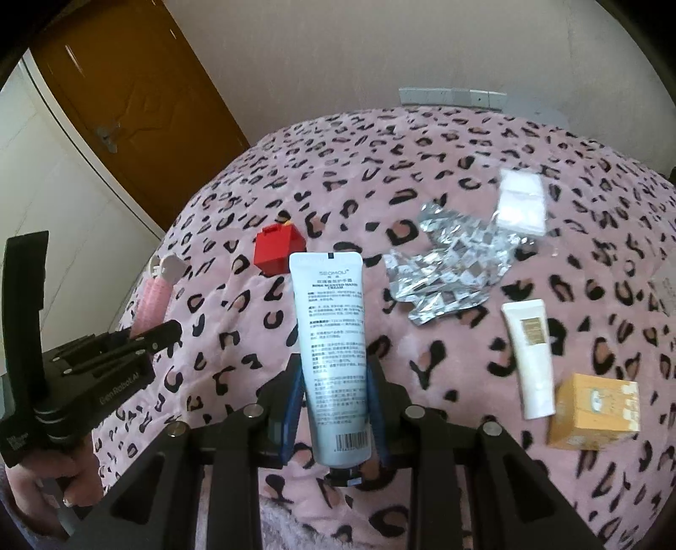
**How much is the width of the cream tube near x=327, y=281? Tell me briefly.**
Best guess: 0.027 metres.

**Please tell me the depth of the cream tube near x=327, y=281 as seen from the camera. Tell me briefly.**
0.122 metres, roughly.

